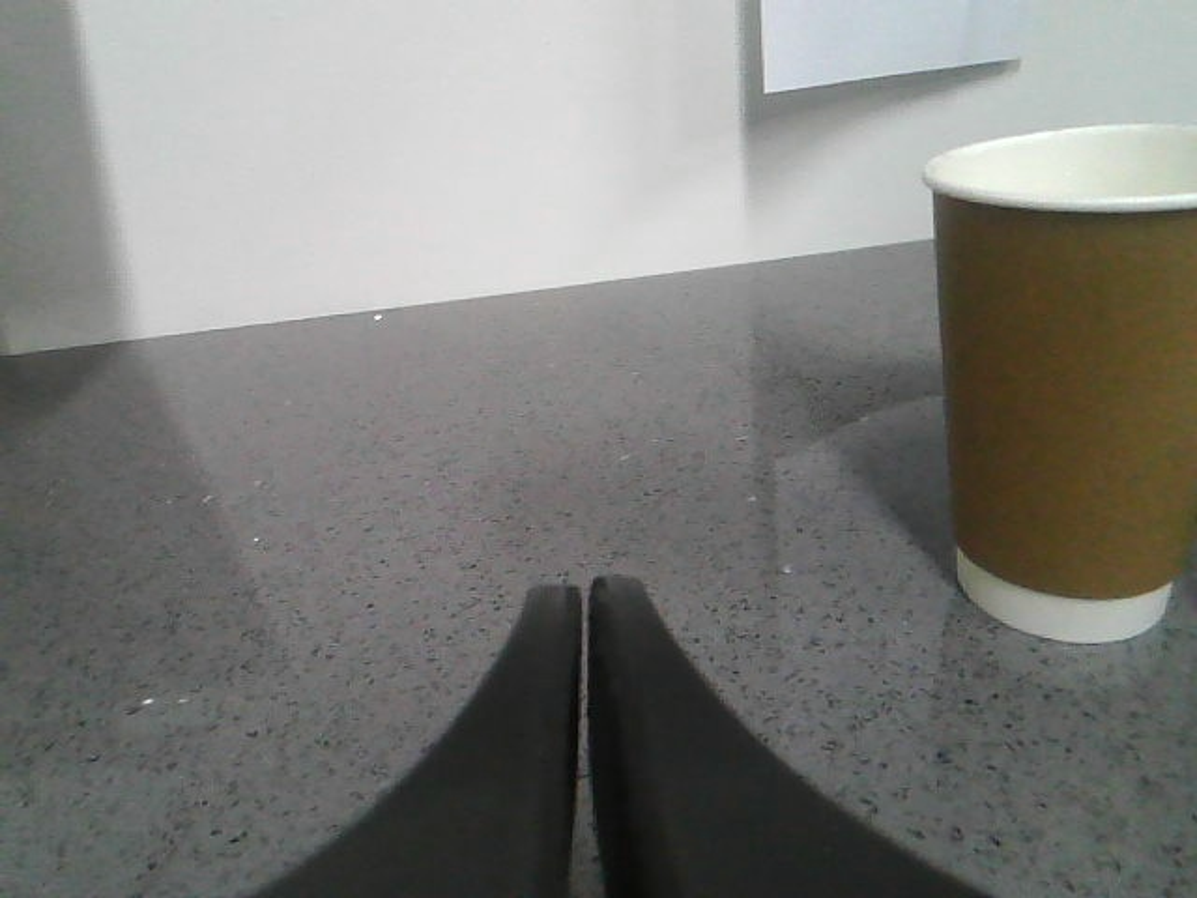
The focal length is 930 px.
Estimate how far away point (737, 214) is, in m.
0.638
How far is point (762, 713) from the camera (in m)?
0.241
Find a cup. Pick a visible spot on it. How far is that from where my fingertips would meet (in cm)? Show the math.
Where the fingertips would meet: pixel (585, 638), depth ≈ 12.0 cm
Cup: pixel (1067, 229), depth ≈ 21.4 cm
Forward = object depth − fingertip depth = 21.4 − 12.0 = 9.4 cm
Right of the fingertips ≈ 10.9 cm
Down from the fingertips ≈ -7.0 cm
Straight-line distance = √(forward² + right² + down²) = √(9.4² + 10.9² + (-7.0)²) = 16.0 cm
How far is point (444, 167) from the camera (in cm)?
61.4
